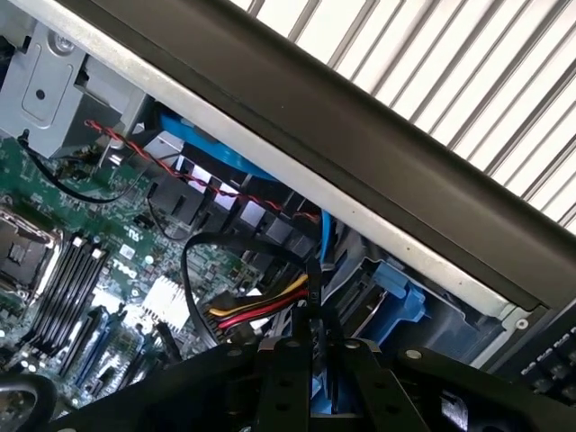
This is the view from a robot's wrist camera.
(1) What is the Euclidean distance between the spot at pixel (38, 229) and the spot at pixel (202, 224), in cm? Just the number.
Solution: 20.6
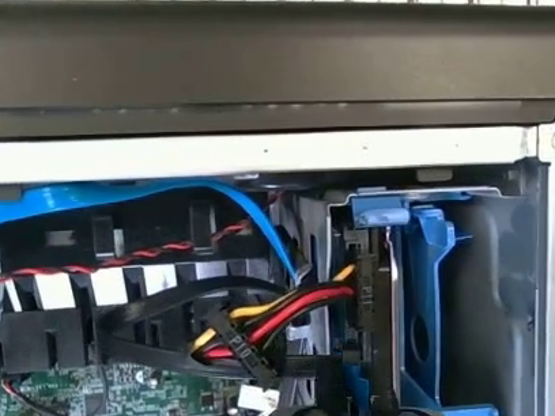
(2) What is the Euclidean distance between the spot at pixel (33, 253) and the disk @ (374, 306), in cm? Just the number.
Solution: 13.1
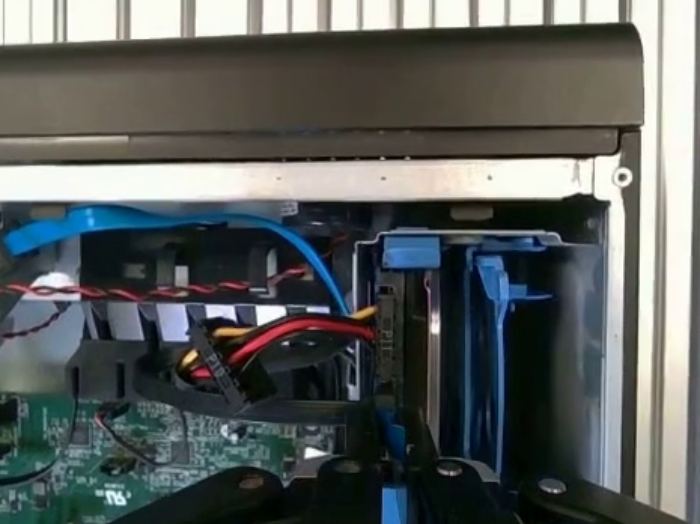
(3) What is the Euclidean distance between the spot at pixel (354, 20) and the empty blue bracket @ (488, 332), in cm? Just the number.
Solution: 20.7
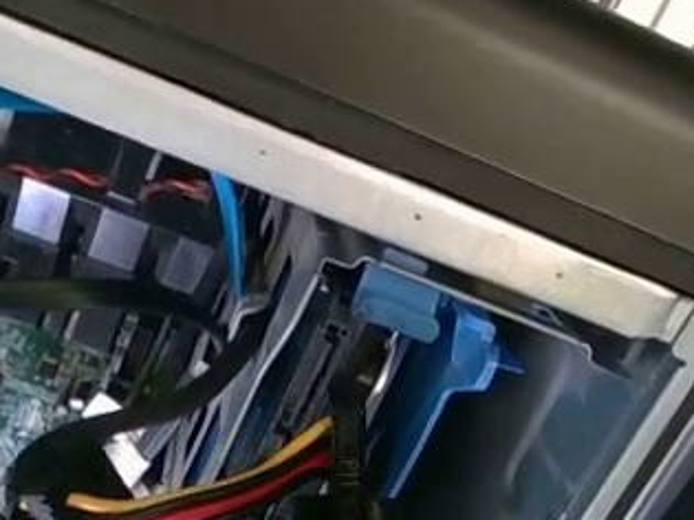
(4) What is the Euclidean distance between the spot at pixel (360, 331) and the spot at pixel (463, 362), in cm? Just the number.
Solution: 3.1
